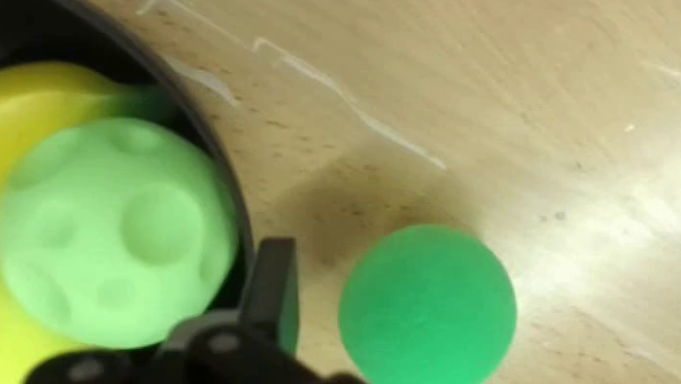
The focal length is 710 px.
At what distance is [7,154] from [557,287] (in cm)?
19.8

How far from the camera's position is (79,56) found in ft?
0.814

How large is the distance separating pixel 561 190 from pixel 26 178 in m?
0.179

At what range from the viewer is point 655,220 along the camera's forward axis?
0.263m

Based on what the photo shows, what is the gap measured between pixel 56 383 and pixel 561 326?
0.222 metres

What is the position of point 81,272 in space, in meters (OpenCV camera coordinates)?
(-0.075, 0.024, 0.210)

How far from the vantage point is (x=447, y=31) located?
244 mm

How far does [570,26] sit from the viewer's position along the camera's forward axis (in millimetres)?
243

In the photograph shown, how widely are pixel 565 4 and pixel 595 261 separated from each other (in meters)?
0.097

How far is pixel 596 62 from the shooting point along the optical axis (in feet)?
0.807

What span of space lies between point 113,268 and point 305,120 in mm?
85

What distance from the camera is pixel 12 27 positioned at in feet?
0.787

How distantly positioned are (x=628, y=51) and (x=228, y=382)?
7.85 inches

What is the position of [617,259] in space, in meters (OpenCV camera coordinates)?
(0.107, 0.026, 0.269)

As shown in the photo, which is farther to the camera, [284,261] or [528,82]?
[528,82]

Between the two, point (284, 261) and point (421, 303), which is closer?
point (284, 261)

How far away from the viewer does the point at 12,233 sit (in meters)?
0.210

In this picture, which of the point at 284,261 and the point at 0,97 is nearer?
the point at 284,261

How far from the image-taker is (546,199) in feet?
0.860

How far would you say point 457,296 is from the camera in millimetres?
228

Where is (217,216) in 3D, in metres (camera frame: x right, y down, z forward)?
(-0.038, 0.008, 0.224)
